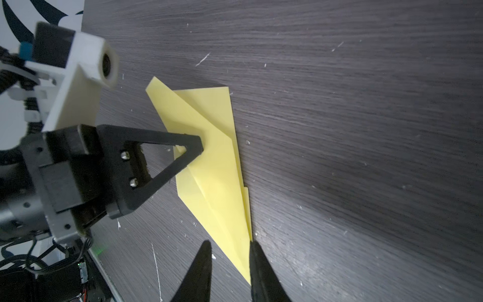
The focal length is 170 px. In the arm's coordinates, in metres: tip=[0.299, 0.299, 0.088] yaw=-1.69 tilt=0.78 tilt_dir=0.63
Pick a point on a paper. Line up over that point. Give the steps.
Paper: at (193, 111)
Where the gripper would land: (273, 216)
Gap right in the image ≈ -0.088 m
Gap up in the image ≈ 0.102 m
Image right, in the arm's axes = (cos(yaw), sin(yaw)) = (cos(-1.69), sin(-1.69)) = (-0.119, -0.993)
Image up, in the arm's axes = (-sin(yaw), cos(yaw)) = (0.993, -0.119)
Move = gap right × image right + gap up × image up = -0.088 × (-0.119, -0.993) + 0.102 × (0.993, -0.119) = (0.112, 0.075) m
Target = tip + move = (0.299, 0.299) + (0.112, 0.075) = (0.411, 0.374) m
Length of the move = √(0.112² + 0.075²) = 0.135 m
Lined up to begin with (within 0.02 m)? 0.135 ≥ 0.02, so no
